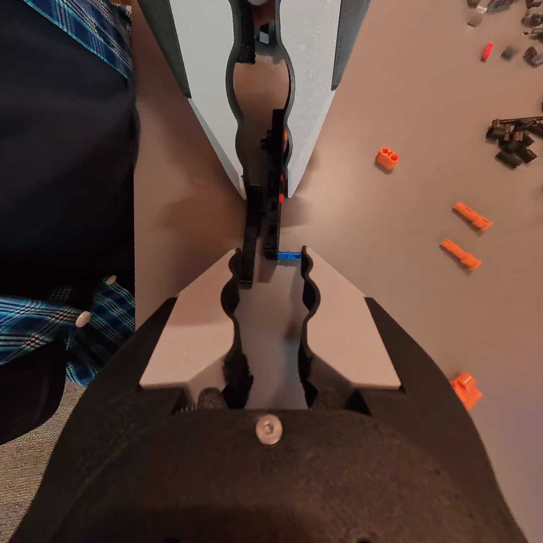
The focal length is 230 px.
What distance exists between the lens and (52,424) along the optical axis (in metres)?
0.790

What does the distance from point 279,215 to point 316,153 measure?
6.5cm

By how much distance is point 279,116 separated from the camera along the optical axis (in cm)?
15.6

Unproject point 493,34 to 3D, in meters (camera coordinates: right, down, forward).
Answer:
(0.194, -0.208, 0.200)

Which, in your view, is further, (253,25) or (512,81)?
(512,81)

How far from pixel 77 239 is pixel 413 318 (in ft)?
0.739

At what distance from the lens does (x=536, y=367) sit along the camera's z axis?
5.35 inches

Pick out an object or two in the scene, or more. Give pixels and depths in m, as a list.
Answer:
- blue pin (289, 255): 0.150 m
- black beam (247, 264): 0.151 m

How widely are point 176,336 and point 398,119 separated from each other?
222 mm

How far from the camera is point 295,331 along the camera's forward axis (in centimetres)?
14.5

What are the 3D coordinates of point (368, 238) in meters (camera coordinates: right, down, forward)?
(0.067, -0.023, 0.159)

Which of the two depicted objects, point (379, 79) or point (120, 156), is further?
point (379, 79)

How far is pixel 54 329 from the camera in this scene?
135 mm

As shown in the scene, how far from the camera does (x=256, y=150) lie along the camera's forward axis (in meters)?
0.178

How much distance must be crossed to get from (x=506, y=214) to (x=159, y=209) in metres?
0.246

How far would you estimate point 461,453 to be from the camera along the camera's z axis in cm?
4.9

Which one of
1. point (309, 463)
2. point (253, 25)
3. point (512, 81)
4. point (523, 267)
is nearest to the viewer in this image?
point (309, 463)

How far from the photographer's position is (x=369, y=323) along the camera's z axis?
0.081 m
